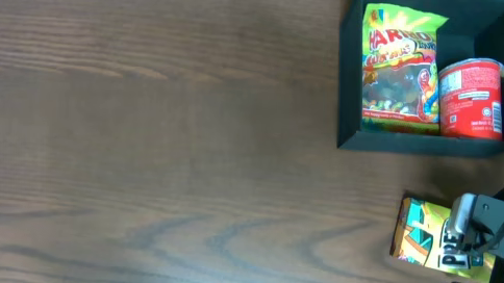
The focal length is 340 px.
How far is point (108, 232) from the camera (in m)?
0.428
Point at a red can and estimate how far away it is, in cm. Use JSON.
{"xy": [470, 78], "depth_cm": 40.0}
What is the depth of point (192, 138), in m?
0.449
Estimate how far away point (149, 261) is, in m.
0.426
